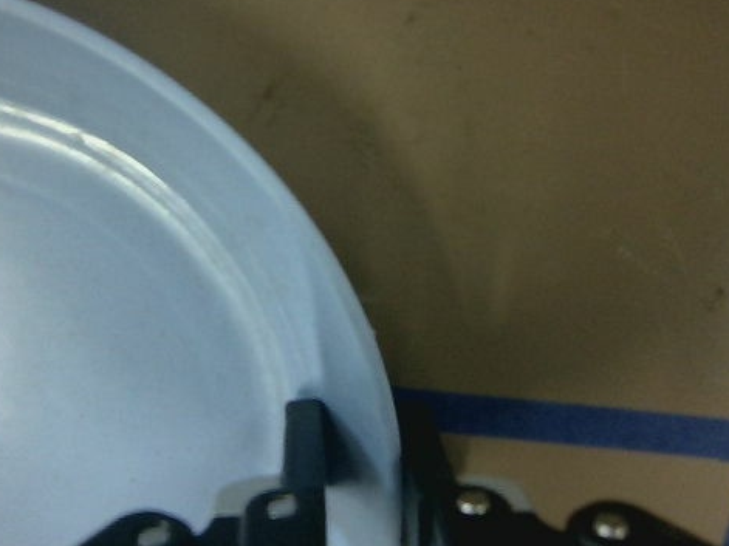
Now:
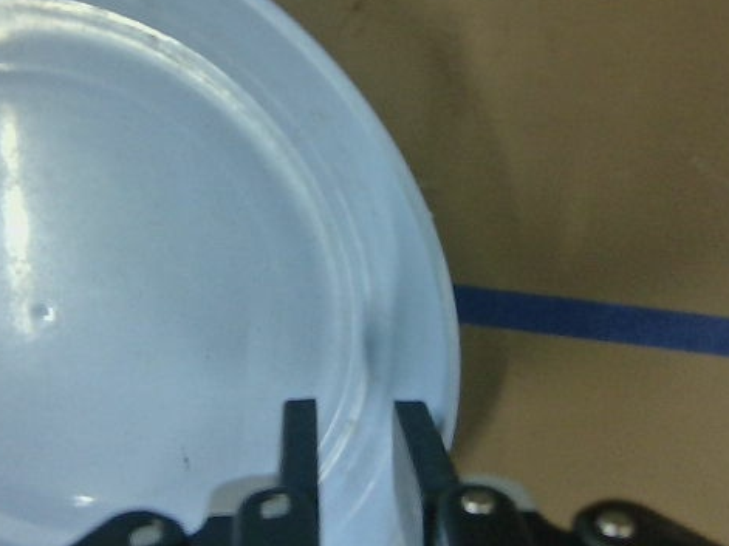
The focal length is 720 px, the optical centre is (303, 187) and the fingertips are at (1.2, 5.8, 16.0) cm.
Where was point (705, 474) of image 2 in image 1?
out of view
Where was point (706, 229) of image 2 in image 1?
[635, 321]
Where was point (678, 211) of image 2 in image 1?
[606, 302]
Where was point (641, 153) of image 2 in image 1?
[566, 243]
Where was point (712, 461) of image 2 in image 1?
out of view
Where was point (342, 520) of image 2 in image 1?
out of view
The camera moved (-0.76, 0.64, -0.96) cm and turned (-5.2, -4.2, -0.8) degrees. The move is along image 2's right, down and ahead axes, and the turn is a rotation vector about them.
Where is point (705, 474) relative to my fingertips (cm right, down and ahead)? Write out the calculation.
Same point in image 1: out of view, so can't triangulate
Depth ≈ 17.3 cm
Right of the camera = (x - centre x) · depth / focal length = (705 - 303) · 17.3 / 720 = 9.7 cm
Down from the camera = (y - centre y) · depth / focal length = (474 - 187) · 17.3 / 720 = 6.9 cm
Offset = (right, down, depth) - fingertips = (9.7, 6.9, 17.3) - (1.2, 5.8, 16.0) = (8.5, 1.1, 1.3) cm
Is that point where the fingertips would close? no
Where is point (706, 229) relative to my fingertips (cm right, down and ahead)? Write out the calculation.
Same point in image 1: (635, 321)
Lens distortion: small
With the camera's turn undone = (635, 321) rotated by (5.2, 4.2, 0.8) degrees = (695, 263)
Parallax in y = 263 - 229 = 34 px
Pixels from centre = 263 - 187 = 76 px
Depth = (focal length · move down - pixels from centre · move ahead) / parallax = (720 · 0.64 - 76 · (-0.96)) / 34 = (460.8 - (-72.96)) / 34 = 533.76 / 34 = 15.7 cm
Right of the camera = (x - centre x) · depth / focal length = (706 - 303) · 15.7 / 720 = 8.8 cm
Down from the camera = (y - centre y) · depth / focal length = (229 - 187) · 15.7 / 720 = 0.9 cm
Offset = (right, down, depth) - fingertips = (8.8, 0.9, 15.7) - (1.2, 5.8, 16.0) = (7.6, -4.9, -0.3) cm
Is that point where the fingertips would close? no
